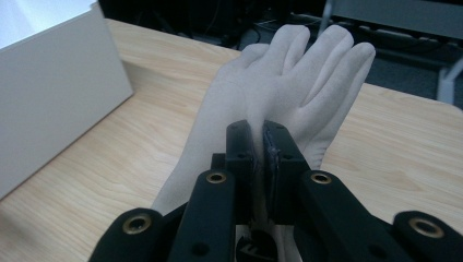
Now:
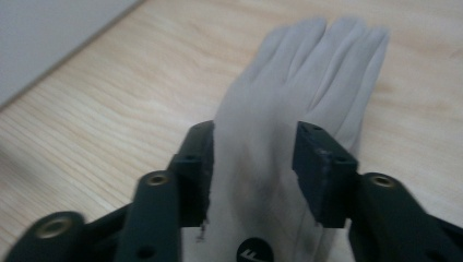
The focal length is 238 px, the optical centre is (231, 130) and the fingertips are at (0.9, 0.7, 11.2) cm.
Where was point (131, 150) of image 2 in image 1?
[104, 220]
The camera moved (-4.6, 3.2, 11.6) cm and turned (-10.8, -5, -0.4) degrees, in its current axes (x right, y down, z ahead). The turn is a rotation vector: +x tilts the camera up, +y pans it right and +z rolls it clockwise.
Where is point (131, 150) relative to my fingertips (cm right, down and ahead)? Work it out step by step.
Match in image 1: (104, 220)
Lens distortion: small, but the parallax is too slight for a reliable depth
Depth by eye: about 16.6 cm
Right of the camera = (x - centre x) * depth / focal length = (131 - 231) * 16.6 / 238 = -7.0 cm
Down from the camera = (y - centre y) * depth / focal length = (150 - 130) * 16.6 / 238 = 1.4 cm
Offset = (right, down, depth) - fingertips = (-7.0, 1.4, 16.6) - (0.9, 0.7, 11.2) = (-7.9, 0.7, 5.4) cm
Would the fingertips close on that exact spot? no
